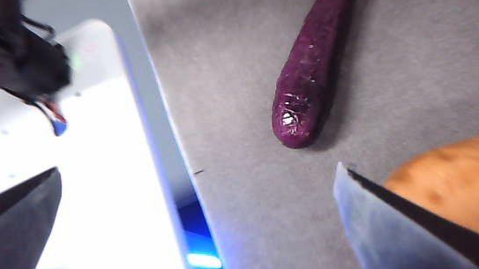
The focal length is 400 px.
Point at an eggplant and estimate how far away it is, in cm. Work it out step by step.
Pixel: (313, 62)
Opposite edges: (294, 42), (341, 53)
Span in the image = sqrt((341 - 294)^2 + (53 - 42)^2) = 48 px
Real span ≈ 3.8 cm
Depth = focal length * real span / span in the image = 400 * 3.8 / 48 = 31.7 cm
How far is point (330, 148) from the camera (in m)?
0.312
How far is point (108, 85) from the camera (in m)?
0.407
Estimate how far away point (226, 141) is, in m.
0.345
